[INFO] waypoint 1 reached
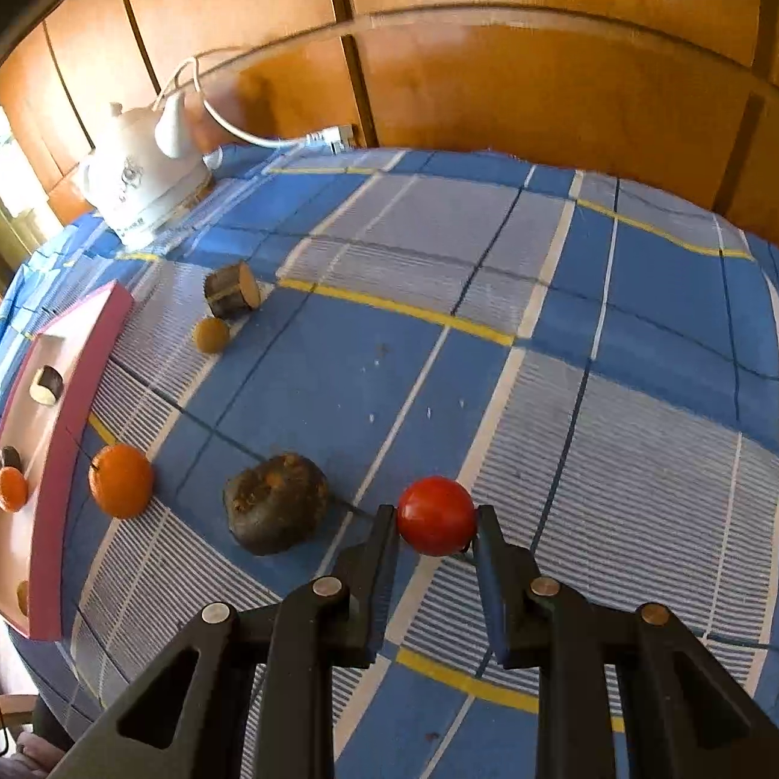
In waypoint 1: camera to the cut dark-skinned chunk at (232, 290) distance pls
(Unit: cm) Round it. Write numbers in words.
nineteen centimetres
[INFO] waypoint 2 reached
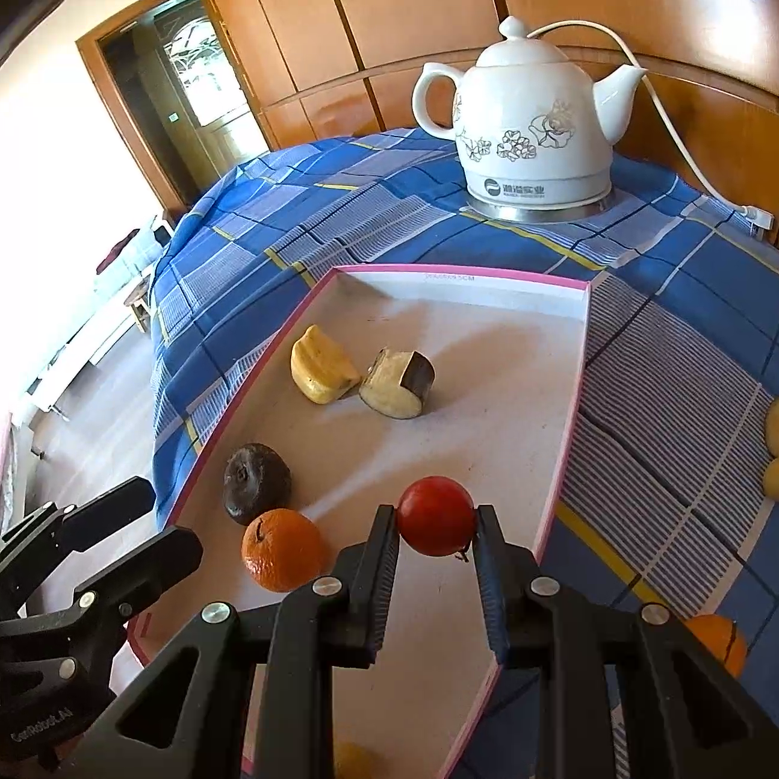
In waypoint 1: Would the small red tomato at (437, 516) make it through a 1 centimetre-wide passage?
no
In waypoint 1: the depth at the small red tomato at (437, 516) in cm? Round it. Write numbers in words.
eleven centimetres
